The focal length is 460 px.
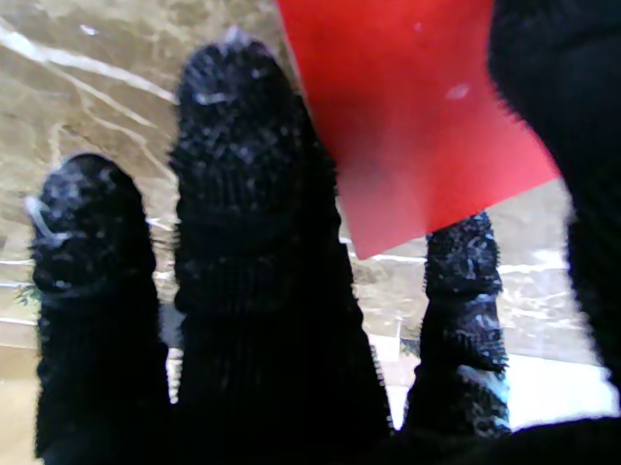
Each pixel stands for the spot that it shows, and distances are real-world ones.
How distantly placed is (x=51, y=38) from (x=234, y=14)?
4.9cm

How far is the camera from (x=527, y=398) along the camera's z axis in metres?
0.297

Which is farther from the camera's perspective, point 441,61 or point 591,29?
point 441,61

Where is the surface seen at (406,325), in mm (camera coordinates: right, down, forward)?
(61, 58, 290)

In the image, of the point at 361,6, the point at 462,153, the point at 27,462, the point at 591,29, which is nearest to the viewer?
the point at 591,29

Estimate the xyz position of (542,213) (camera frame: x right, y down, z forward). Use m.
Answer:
(0.071, -0.006, 0.140)

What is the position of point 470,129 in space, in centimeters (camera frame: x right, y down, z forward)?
(3.6, -2.3, 10.1)

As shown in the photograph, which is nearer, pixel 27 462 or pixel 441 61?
pixel 441 61

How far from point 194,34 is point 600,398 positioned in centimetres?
32.7

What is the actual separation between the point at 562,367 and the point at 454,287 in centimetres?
23.7

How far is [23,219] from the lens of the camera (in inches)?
9.22

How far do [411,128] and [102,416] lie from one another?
87 millimetres

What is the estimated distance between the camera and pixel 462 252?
119 mm

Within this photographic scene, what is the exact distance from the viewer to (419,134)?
0.338ft

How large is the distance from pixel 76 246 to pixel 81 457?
0.128ft

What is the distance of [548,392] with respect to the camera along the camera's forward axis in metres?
0.298

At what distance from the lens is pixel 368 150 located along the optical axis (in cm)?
10.9

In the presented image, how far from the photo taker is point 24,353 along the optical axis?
1.102 ft

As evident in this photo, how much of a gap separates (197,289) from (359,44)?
56 millimetres

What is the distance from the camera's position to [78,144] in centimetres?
15.3

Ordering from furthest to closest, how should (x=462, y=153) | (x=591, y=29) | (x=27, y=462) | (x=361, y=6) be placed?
(x=27, y=462)
(x=462, y=153)
(x=361, y=6)
(x=591, y=29)

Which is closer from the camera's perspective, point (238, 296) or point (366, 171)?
point (238, 296)

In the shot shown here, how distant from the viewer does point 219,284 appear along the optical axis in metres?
0.084
